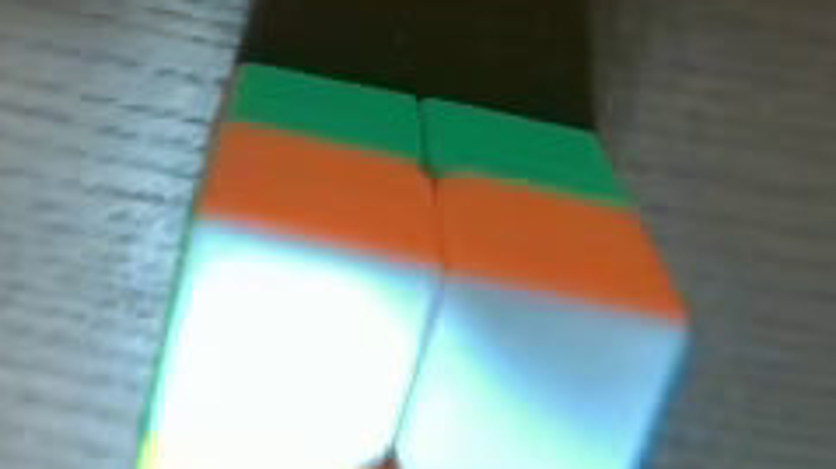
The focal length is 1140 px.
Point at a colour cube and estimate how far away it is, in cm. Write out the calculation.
Pixel: (424, 330)
Endpoints: (167, 335), (649, 437)
Size in the image = √((649 − 167)² + (437 − 335)²) = 493 px
True size ≈ 4.8 cm
Depth = focal length × true size ÷ size in the image = 1140 × 4.8 ÷ 493 = 11.1 cm
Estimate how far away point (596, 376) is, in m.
0.109
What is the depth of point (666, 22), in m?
0.148
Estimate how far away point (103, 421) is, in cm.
17.4
